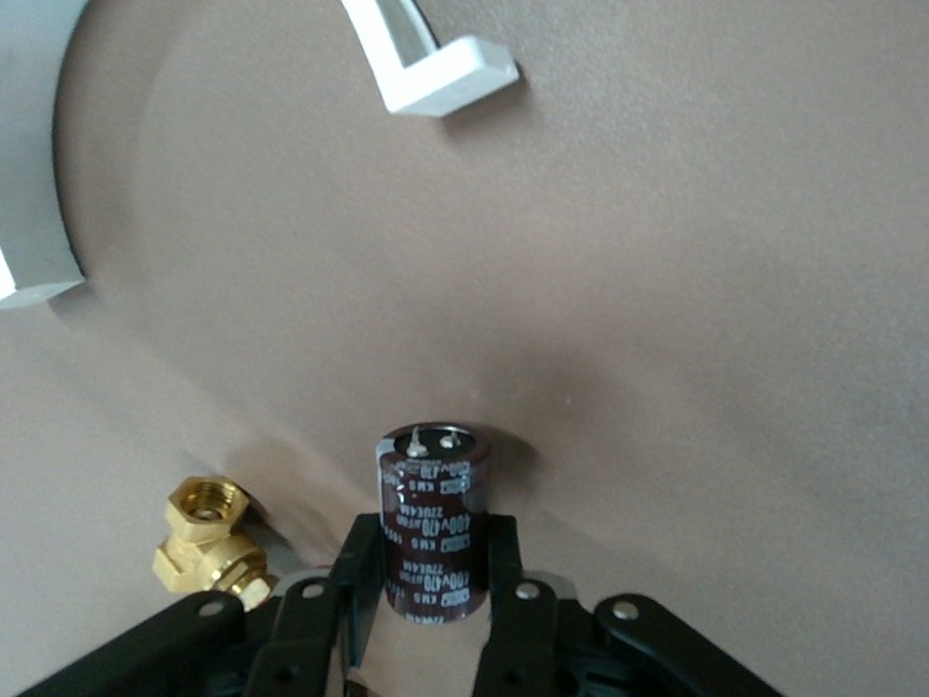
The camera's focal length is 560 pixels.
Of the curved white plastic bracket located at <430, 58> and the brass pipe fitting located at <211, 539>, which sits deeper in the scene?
The brass pipe fitting.
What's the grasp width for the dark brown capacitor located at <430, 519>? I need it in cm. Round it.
3 centimetres.
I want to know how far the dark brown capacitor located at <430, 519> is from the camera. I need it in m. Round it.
0.14 metres.
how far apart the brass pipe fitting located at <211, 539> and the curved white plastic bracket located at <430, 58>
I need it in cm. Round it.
17 centimetres.
